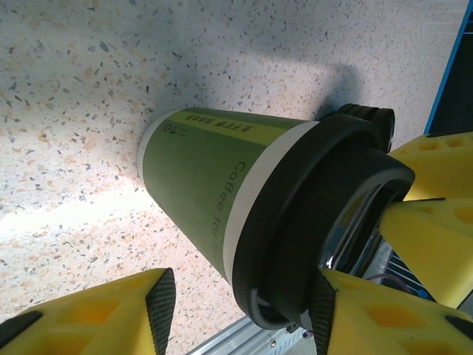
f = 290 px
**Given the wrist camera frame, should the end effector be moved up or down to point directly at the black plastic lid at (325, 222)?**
For the jaws to point directly at the black plastic lid at (325, 222), the camera frame direction is up.

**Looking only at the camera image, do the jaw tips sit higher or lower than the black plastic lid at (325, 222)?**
The jaw tips are lower in the camera image.

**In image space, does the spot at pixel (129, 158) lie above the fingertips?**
Yes.

